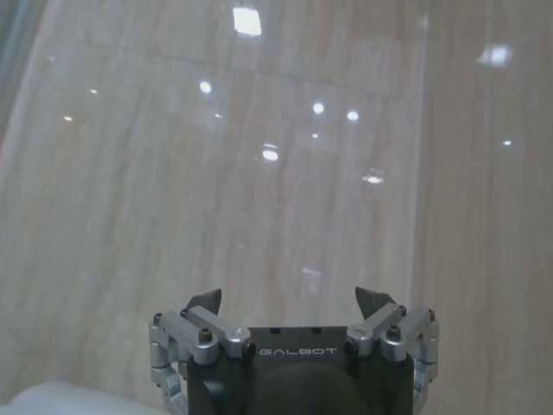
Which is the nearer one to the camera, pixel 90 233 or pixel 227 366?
pixel 227 366

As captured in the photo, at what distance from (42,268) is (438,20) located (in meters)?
1.064

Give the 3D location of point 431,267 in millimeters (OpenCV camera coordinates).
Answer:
(287, 80, 523)

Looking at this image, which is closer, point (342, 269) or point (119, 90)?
point (342, 269)

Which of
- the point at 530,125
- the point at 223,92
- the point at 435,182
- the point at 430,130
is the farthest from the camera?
the point at 223,92

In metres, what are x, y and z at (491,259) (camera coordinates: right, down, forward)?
(0.278, 0.048, 0.363)

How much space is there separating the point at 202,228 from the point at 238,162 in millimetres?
148

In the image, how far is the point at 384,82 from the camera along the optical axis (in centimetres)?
71.7

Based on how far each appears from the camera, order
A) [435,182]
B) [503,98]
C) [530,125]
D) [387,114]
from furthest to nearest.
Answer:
[387,114], [435,182], [503,98], [530,125]

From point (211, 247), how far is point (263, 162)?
195 mm

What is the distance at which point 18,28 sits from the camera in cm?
77.7

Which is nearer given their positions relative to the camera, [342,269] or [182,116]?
[342,269]

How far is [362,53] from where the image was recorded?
0.737 metres

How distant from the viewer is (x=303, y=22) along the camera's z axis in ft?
2.512

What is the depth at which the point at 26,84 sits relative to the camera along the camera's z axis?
0.789 m

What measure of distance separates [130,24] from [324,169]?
638mm

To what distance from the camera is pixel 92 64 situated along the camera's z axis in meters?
0.807

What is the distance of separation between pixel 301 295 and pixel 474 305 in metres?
0.328

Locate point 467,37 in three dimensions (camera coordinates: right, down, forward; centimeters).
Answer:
(35.5, -24.3, 52.1)

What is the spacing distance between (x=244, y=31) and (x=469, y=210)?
0.634 metres

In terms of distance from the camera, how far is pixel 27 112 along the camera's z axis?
787mm

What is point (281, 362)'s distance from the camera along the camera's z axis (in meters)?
0.124

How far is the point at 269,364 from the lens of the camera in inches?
4.88
